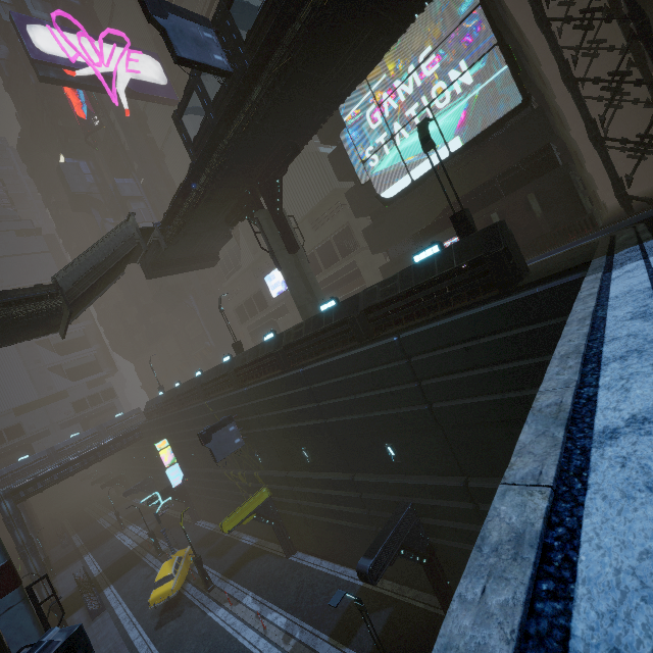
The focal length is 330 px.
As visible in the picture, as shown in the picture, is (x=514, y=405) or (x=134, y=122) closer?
(x=514, y=405)

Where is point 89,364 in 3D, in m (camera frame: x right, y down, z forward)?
(-52.54, 8.47, 72.31)

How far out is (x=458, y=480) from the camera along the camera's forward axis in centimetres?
1246

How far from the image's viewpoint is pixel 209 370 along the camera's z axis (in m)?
25.4

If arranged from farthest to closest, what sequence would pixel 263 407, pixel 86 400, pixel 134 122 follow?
pixel 86 400 → pixel 134 122 → pixel 263 407

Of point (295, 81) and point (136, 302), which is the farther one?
point (136, 302)

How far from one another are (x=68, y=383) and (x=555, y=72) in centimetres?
10201

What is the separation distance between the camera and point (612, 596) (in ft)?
3.88

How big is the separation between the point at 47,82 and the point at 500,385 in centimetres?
4681

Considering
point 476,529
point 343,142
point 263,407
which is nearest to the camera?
point 476,529

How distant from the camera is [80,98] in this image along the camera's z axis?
2218 inches

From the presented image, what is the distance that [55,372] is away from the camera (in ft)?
223

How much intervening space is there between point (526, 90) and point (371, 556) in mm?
23220

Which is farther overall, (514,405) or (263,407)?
(263,407)

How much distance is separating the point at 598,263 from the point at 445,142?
14516mm

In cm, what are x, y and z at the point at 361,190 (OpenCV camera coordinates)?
(249, -962, 2306)

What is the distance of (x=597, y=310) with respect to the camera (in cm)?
432

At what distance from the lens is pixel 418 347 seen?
11586mm

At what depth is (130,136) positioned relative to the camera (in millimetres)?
51875

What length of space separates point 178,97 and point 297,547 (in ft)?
163

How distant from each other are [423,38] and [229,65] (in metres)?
11.3

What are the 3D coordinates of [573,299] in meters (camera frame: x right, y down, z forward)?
(6.28, -0.69, 8.28)

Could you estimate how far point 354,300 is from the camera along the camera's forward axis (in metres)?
14.3
